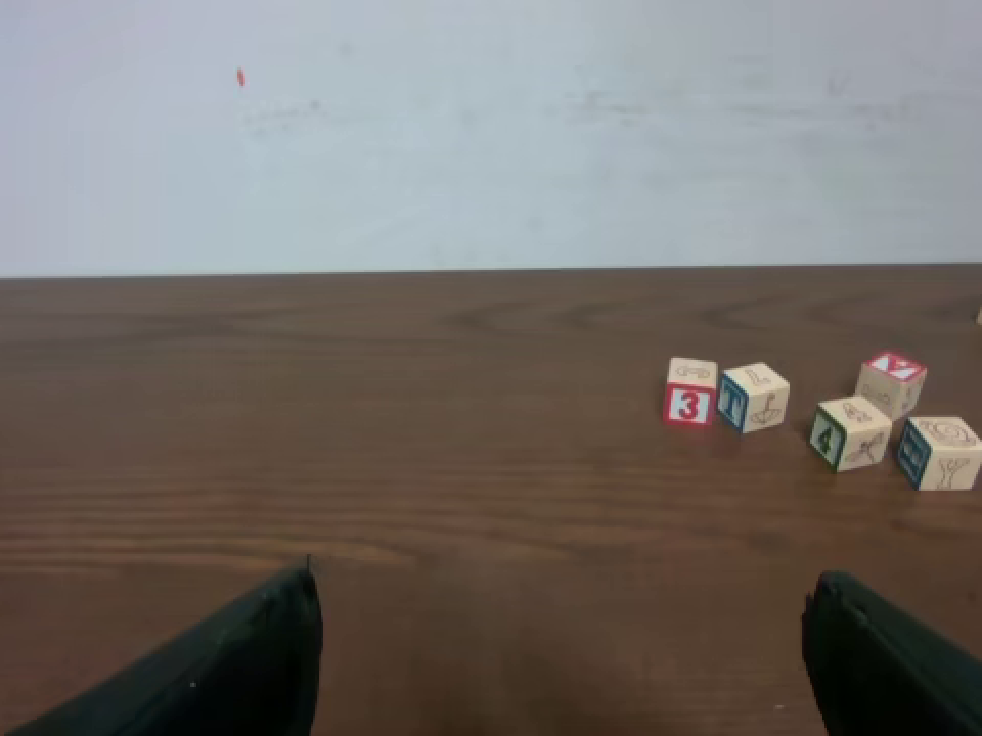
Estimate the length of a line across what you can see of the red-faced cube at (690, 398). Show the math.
Actual size ≈ 4.1 cm
Opposite edges: (687, 424), (695, 359)
Apparent size = √((695 - 687)² + (424 - 359)²) = 65 px
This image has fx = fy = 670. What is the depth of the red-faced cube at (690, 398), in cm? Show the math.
Depth = focal length · actual size / apparent size = 670 · 4.1 / 65 = 42.3 cm
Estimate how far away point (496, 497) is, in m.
0.36
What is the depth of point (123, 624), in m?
0.28
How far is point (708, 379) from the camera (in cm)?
40.5
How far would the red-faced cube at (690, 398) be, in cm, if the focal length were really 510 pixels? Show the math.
Depth = focal length · actual size / apparent size = 510 · 4.1 / 65 = 32.2 cm
